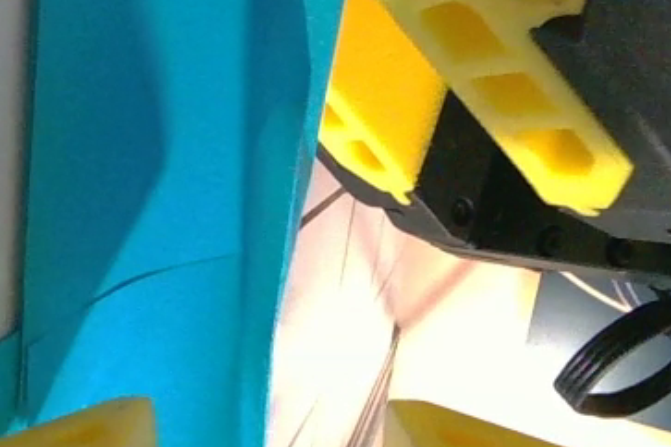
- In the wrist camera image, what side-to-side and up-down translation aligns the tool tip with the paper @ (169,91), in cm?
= left: 1.3, then up: 3.7
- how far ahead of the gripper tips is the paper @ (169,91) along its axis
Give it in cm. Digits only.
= 2.5
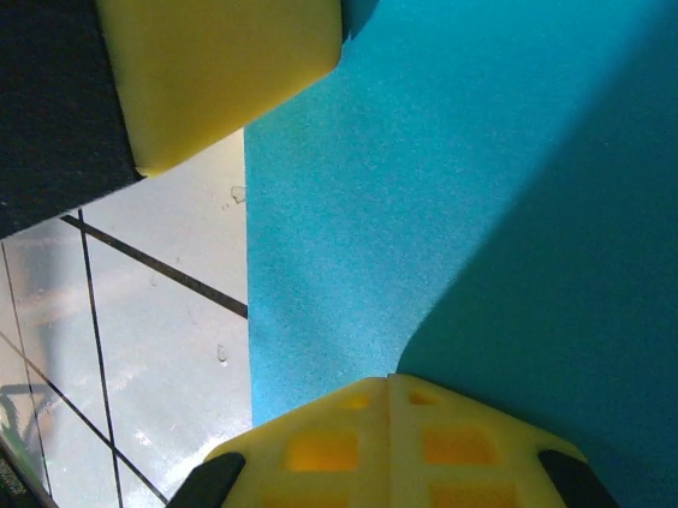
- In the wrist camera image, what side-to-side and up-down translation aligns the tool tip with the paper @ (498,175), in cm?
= right: 1.6, then up: 4.8
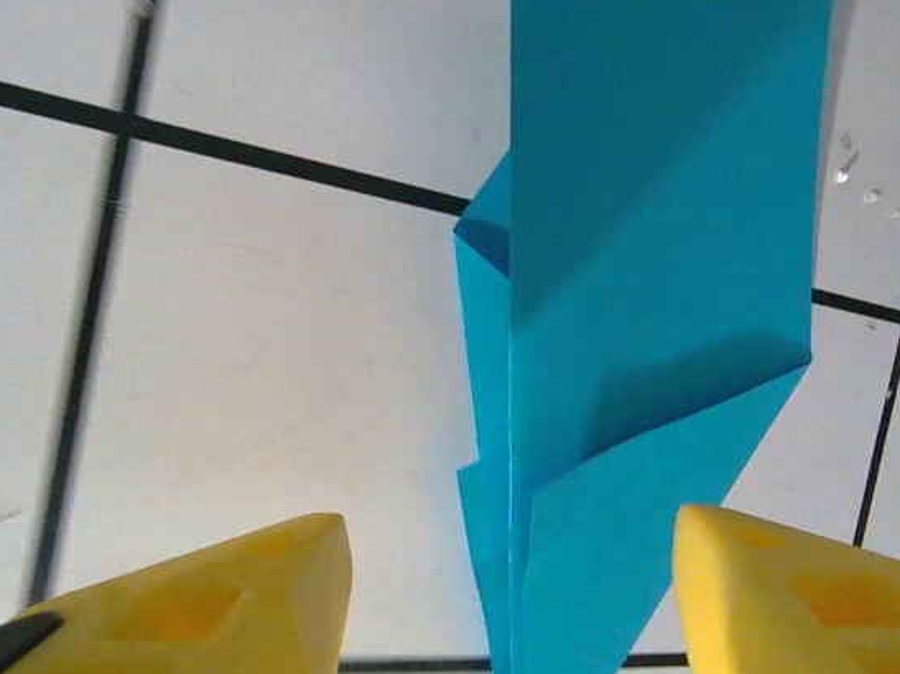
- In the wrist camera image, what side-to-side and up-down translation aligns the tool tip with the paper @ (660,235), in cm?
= right: 3.3, then up: 2.4
